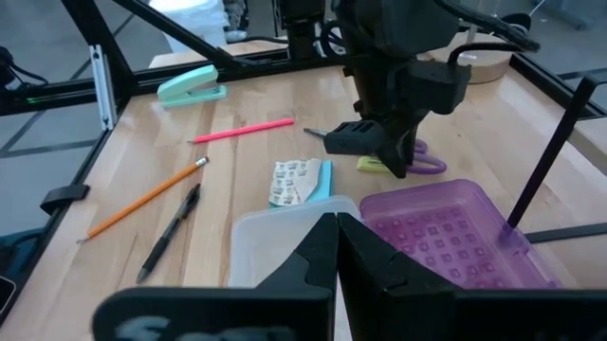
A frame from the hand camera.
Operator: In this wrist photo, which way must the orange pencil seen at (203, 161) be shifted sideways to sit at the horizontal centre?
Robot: right
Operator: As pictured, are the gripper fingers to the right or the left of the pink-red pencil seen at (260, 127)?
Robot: right
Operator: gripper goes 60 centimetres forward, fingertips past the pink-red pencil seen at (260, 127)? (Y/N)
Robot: Y
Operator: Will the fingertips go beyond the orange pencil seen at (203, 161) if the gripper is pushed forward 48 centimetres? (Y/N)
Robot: Y
